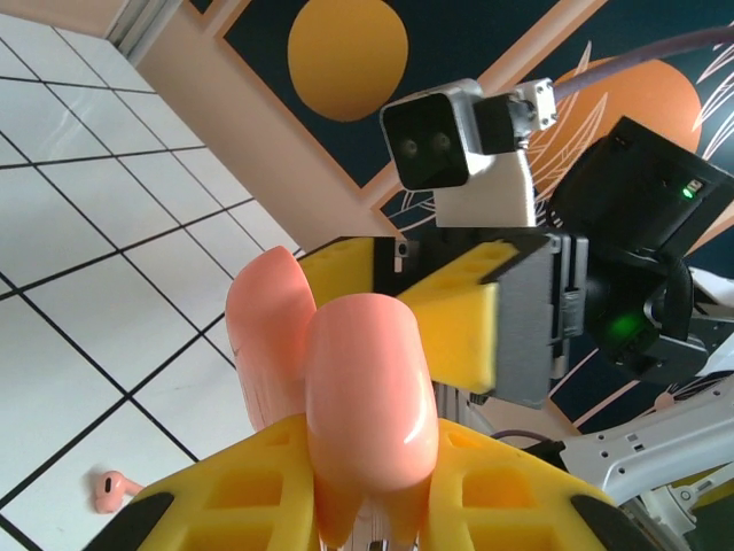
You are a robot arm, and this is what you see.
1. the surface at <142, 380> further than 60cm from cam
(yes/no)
No
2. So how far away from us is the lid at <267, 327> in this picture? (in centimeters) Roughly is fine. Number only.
9
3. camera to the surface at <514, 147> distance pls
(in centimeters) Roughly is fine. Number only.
19
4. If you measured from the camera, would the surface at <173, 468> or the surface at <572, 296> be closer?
surface at <572, 296>
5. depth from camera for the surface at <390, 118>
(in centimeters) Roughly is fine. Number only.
21
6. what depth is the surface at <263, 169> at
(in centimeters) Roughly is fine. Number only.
73
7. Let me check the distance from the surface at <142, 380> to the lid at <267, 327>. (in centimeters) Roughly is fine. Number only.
29
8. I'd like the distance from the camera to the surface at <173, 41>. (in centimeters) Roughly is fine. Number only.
69
